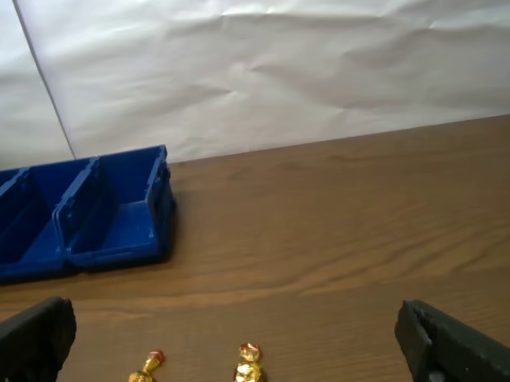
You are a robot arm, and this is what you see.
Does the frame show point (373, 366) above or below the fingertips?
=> Below.
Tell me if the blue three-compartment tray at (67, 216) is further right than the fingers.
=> No.
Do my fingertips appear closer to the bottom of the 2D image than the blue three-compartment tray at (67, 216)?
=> Yes.
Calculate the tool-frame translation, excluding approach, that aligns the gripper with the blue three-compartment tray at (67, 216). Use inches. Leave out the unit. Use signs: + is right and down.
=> (-7.3, 4.8)
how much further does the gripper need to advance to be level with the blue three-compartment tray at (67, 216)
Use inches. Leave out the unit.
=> 9.2
